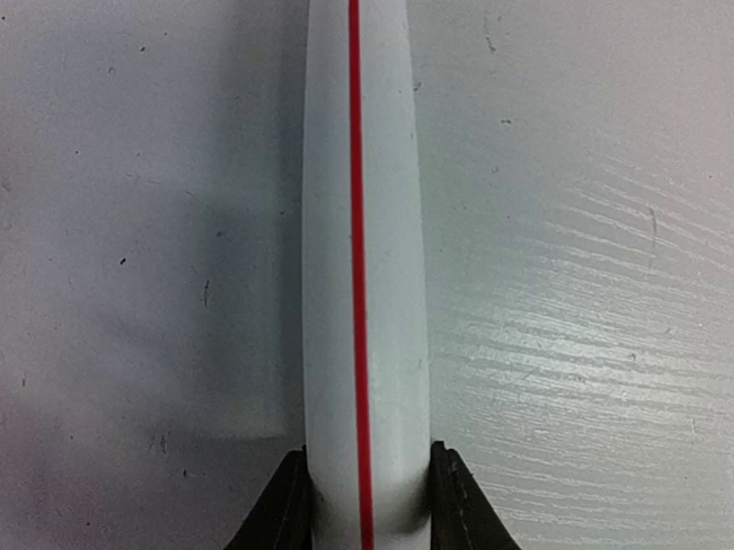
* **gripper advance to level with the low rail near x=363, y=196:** 32 mm
